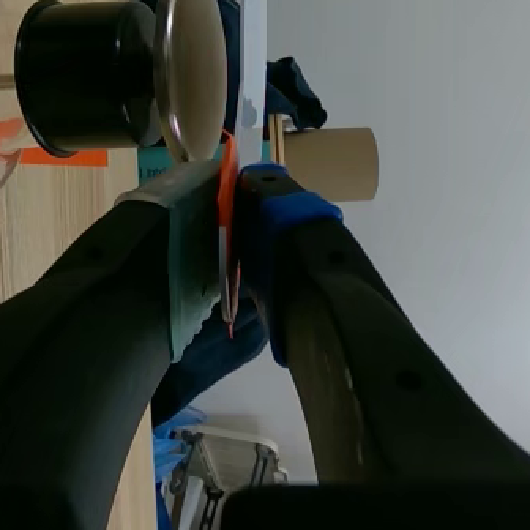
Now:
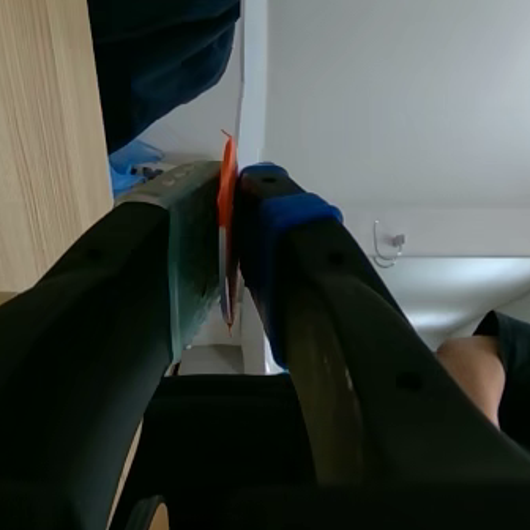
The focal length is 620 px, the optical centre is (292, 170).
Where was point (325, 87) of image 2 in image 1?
hidden
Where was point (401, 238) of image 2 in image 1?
hidden
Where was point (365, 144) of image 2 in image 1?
hidden
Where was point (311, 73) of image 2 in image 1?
hidden
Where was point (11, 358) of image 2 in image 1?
on the gripper
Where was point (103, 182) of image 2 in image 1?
[147, 464]
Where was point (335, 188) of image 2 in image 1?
hidden
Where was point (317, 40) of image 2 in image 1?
hidden
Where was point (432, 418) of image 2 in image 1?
on the gripper
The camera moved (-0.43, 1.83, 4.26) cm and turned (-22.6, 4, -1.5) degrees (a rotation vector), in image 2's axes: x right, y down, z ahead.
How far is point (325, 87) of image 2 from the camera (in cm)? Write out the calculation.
Same point in image 1: hidden, so can't triangulate
Depth by eye ≈ 174.5 cm
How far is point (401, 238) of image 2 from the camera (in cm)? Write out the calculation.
Same point in image 1: hidden, so can't triangulate
Depth by eye ≈ 255.2 cm
